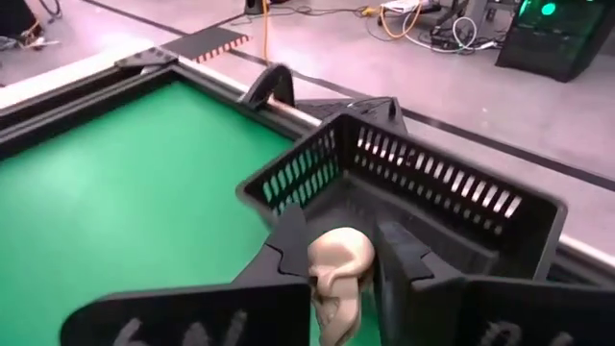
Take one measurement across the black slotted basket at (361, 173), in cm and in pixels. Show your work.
Physical size ≈ 15.5 cm
Edge pixels: (278, 158), (550, 258)
Size in the image = sqrt((550 - 278)^2 + (258 - 158)^2) = 290 px
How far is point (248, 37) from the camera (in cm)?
231.2
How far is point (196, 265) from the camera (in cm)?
21.7
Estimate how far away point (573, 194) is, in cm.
113.4
